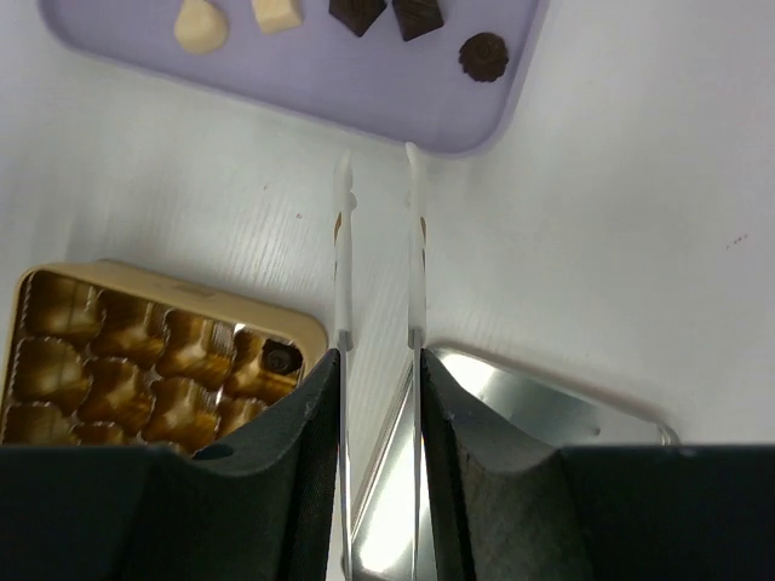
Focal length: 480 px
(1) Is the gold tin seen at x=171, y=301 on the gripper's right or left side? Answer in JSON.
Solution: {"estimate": "left"}
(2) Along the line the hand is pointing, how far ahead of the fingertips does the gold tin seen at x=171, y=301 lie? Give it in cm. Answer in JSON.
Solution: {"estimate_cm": 9.4}
